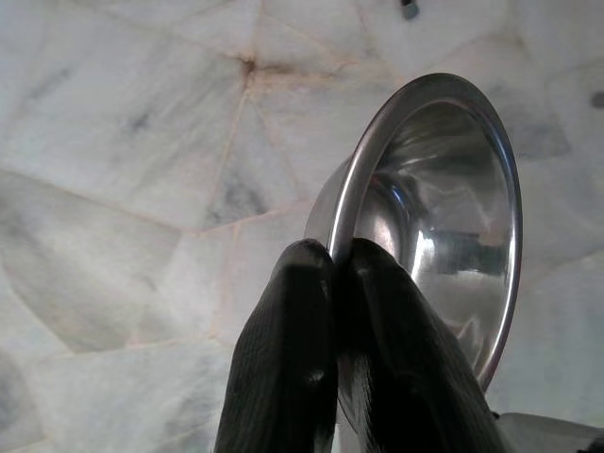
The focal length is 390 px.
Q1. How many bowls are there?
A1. There is one bowl.

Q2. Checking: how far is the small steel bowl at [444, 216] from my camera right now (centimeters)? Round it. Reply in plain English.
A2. Roughly 18 cm from the viewpoint.

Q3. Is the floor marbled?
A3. Yes, the floor has a marbled pattern.

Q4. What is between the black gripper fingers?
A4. The rim of a shiny metal bowl.

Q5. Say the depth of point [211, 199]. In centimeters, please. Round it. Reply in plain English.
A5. About 67 cm.

